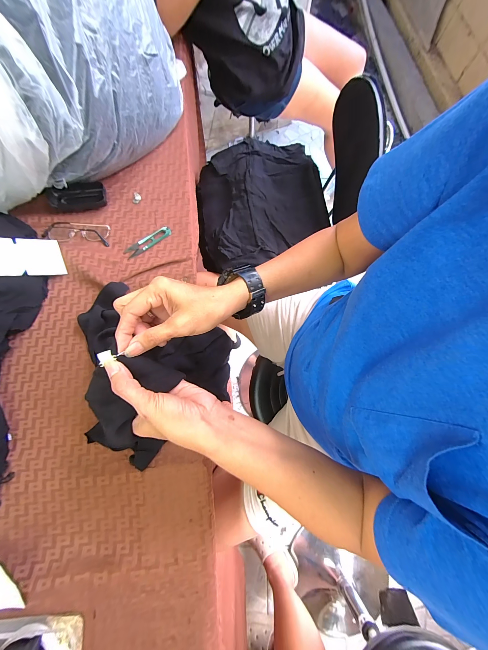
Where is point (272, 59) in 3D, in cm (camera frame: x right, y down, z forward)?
(7.8, -74.1, 64.3)

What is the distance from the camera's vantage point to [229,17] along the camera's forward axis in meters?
0.56

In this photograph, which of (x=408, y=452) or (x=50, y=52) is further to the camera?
(x=50, y=52)

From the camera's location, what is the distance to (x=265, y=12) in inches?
22.97

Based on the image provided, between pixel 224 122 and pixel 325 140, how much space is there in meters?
0.56

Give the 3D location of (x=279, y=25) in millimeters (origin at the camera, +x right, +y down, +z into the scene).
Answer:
(95, -798, 614)

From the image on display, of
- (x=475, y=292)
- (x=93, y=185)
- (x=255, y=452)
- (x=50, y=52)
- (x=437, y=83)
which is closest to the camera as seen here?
(x=475, y=292)

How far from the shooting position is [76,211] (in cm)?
48.1

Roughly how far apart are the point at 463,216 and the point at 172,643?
22.84 inches

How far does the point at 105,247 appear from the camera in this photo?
1.534 ft

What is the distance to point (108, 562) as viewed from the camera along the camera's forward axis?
0.33m

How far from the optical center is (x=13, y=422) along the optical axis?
1.272 feet

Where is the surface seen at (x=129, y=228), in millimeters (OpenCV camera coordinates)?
(-239, -201, 482)

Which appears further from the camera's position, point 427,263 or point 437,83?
point 437,83

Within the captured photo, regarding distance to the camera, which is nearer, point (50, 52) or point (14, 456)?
point (50, 52)

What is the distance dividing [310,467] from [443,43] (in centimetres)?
220.7

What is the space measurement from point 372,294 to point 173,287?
216mm

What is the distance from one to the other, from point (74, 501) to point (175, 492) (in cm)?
16.0

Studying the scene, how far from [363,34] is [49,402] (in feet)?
8.32

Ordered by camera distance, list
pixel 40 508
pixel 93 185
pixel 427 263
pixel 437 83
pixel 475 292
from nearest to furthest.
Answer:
1. pixel 475 292
2. pixel 427 263
3. pixel 40 508
4. pixel 93 185
5. pixel 437 83

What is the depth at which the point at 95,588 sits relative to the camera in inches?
12.71

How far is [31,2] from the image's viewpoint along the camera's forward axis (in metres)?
0.29

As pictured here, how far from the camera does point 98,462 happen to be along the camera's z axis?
1.215ft
